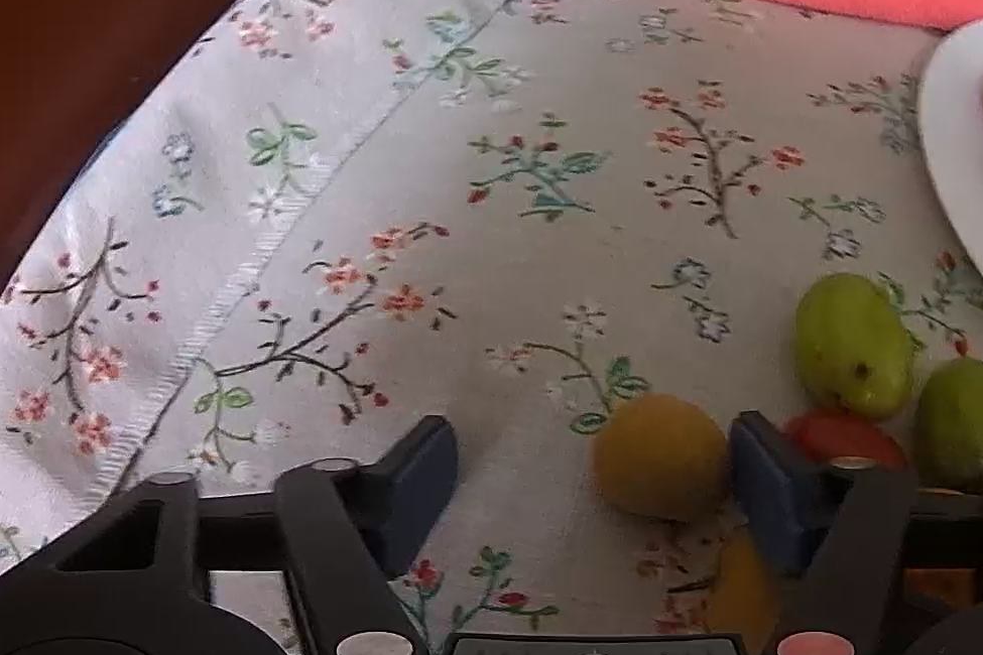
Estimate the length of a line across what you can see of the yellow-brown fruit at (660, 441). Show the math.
True size: about 2.7 cm
Endpoints: (656, 520), (663, 393)
Size in pixels = sqrt((663 - 656)^2 + (520 - 393)^2) = 127 px
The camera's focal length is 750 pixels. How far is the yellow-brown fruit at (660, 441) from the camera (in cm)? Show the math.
Depth = focal length * true size / size in pixels = 750 * 2.7 / 127 = 15.9 cm
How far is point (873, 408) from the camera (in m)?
0.162
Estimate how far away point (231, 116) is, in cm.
20.1
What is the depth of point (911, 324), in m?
0.193
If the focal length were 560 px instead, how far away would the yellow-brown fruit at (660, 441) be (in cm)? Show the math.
Depth = focal length * true size / size in pixels = 560 * 2.7 / 127 = 11.9 cm
